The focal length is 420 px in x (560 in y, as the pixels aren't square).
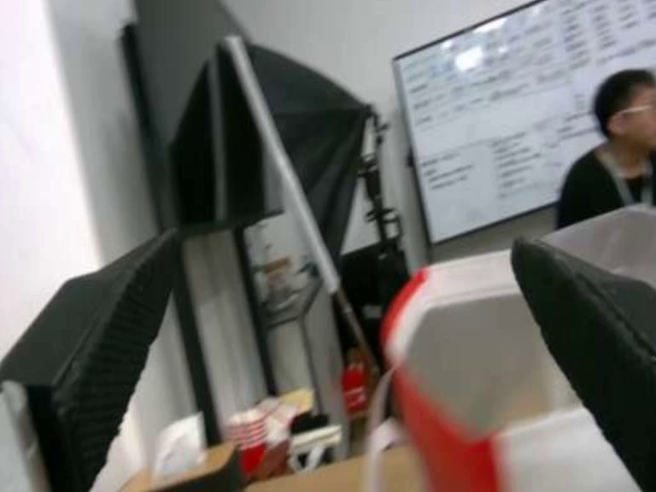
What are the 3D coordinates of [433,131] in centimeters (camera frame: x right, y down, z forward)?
(61.9, -51.1, 246.5)

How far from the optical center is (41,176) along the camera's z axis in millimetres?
845

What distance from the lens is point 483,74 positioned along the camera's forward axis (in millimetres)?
2416

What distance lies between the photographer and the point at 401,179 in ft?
8.609

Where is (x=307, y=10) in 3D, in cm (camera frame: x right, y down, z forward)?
(-14.2, -115.8, 266.7)

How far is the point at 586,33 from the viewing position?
235.1cm

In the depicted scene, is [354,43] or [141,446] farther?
[354,43]

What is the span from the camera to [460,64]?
2.426 m

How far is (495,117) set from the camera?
2425mm

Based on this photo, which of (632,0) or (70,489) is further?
(632,0)

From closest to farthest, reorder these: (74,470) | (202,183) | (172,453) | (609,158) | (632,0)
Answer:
(74,470)
(172,453)
(202,183)
(609,158)
(632,0)

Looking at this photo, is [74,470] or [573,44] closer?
[74,470]

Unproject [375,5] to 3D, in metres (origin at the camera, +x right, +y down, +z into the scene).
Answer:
(0.297, -1.149, 2.608)

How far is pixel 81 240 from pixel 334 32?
2148 mm

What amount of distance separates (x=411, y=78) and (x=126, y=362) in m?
2.547

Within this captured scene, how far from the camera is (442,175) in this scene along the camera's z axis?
8.157 ft

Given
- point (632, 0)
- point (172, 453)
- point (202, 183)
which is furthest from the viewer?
point (632, 0)

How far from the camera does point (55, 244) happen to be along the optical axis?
33.47 inches

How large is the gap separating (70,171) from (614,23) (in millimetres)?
2721

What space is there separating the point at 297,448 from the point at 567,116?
2085 mm

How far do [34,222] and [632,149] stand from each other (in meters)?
2.060

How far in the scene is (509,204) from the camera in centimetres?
248.4

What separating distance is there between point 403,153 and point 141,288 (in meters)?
2.613
